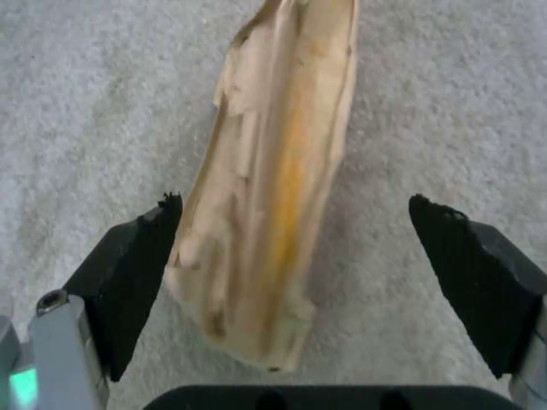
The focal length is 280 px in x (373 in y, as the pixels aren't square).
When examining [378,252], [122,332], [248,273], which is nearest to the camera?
[122,332]

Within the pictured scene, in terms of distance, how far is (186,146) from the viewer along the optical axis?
185mm

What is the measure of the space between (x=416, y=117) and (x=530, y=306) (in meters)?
0.14

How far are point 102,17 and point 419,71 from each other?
0.759ft

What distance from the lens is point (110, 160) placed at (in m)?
0.18

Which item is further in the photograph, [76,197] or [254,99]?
[76,197]

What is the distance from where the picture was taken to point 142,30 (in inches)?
7.89

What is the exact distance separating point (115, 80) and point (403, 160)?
0.20 m

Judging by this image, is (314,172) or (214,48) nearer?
(314,172)

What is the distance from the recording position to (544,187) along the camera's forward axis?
18.0cm

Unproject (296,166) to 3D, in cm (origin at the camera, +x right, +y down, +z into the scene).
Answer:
(1.3, -1.7, 15.6)

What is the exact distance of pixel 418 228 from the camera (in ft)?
0.39

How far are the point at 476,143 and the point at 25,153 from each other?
11.93 inches

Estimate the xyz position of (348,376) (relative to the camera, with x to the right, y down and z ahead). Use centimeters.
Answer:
(4.4, 7.5, 16.0)

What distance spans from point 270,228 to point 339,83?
0.08 meters

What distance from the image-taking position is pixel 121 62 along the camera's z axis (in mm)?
196

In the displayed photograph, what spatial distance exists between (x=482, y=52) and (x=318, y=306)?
0.18 m

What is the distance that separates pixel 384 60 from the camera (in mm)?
195

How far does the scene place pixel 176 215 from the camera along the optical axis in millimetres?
117

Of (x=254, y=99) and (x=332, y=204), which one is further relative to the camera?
(x=332, y=204)

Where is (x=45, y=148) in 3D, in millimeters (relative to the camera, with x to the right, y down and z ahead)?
(-154, -29, 185)

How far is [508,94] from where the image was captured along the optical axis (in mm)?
190

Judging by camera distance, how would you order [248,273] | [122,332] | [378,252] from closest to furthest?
[122,332] < [248,273] < [378,252]
